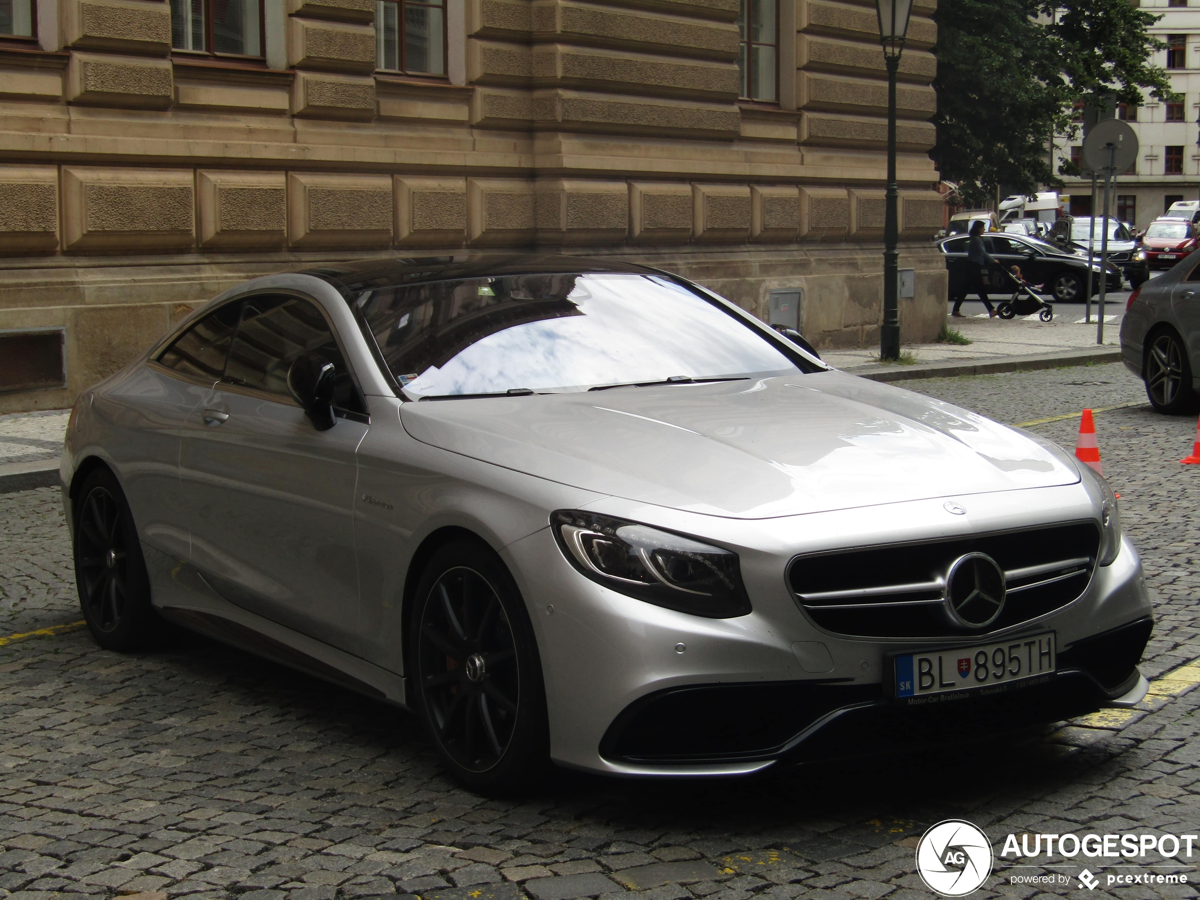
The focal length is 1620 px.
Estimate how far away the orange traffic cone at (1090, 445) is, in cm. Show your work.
Opposite edges: (1086, 409), (1098, 473)
Actual size ≈ 37.8 cm
Size in pixels = sqrt((1098 - 1086)^2 + (473 - 409)^2) = 65 px
Depth = focal length * actual size / size in pixels = 1620 * 37.8 / 65 = 942.1 cm
